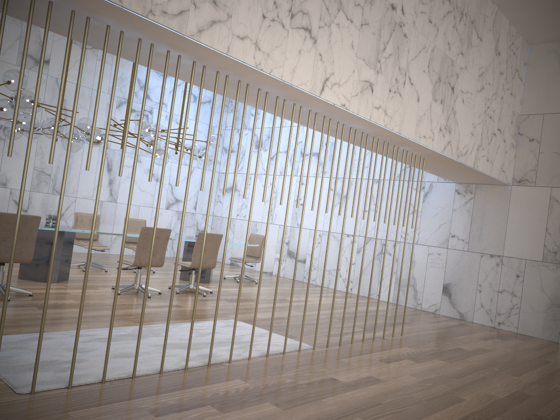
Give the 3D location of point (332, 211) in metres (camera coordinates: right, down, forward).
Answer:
(0.56, 0.02, 5.22)

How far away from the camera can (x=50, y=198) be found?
10.6 metres

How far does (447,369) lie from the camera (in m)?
5.11

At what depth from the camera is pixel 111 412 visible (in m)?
2.99

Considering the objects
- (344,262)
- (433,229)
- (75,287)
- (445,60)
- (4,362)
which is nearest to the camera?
(4,362)

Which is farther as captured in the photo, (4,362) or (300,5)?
(300,5)

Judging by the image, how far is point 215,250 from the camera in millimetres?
7791

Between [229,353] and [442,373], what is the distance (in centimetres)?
217

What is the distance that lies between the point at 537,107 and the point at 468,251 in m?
2.76

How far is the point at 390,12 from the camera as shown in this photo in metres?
5.24

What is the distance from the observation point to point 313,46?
437cm

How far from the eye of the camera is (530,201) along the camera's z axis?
27.1 ft

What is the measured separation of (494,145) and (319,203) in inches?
163

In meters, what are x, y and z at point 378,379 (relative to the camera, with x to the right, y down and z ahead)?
(0.90, 1.55, 4.44)

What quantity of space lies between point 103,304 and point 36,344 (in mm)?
1977

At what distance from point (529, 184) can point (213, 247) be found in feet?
17.9

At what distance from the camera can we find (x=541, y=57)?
841 centimetres

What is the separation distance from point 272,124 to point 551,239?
7186mm

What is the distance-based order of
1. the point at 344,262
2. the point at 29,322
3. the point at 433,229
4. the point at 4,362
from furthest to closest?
1. the point at 344,262
2. the point at 433,229
3. the point at 29,322
4. the point at 4,362

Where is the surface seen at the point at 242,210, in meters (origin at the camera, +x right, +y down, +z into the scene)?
(-1.01, 0.01, 13.10)

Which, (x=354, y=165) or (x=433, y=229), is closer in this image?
(x=433, y=229)

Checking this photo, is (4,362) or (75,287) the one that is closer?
(4,362)

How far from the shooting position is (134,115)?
11.9 meters
